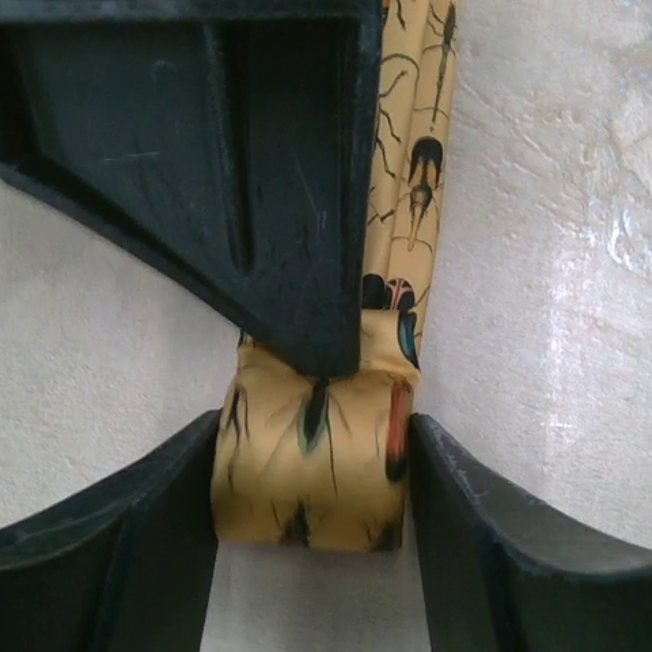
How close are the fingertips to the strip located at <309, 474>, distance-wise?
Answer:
3.2 centimetres
